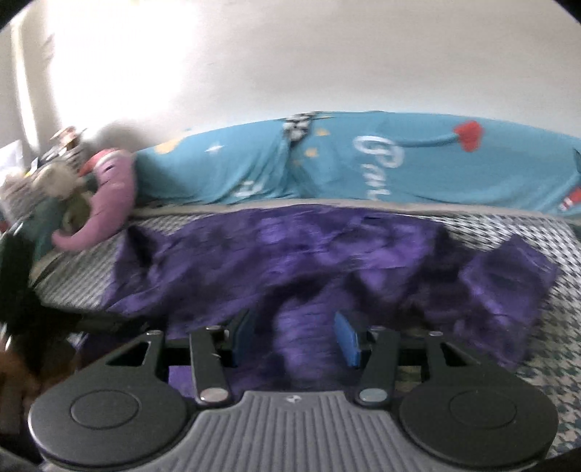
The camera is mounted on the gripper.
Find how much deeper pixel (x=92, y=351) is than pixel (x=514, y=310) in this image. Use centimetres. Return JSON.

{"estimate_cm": 5.7}

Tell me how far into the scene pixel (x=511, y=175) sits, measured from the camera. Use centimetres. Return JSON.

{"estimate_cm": 35.7}

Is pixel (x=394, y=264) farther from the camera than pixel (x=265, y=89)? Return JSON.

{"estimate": false}

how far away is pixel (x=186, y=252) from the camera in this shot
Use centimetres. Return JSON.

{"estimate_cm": 41.4}

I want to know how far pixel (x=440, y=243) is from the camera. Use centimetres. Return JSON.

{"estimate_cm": 28.7}

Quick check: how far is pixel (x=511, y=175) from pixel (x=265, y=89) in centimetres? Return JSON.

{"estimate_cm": 54.5}

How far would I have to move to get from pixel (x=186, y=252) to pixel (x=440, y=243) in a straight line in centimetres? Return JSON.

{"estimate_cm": 37.0}

